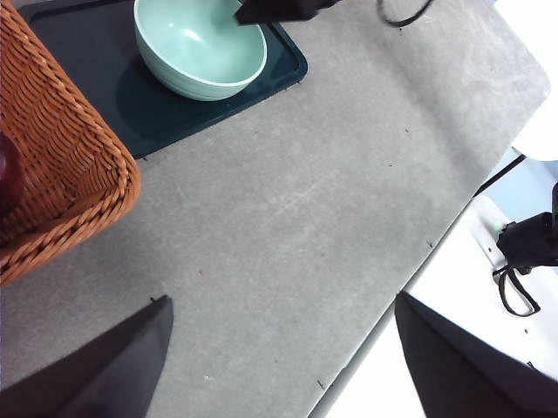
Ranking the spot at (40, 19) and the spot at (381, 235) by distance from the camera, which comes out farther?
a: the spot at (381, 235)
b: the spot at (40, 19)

a

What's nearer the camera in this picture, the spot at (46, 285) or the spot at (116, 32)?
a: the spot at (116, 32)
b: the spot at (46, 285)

b

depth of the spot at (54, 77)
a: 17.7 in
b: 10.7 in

b

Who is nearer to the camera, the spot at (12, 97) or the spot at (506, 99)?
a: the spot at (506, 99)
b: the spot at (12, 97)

b

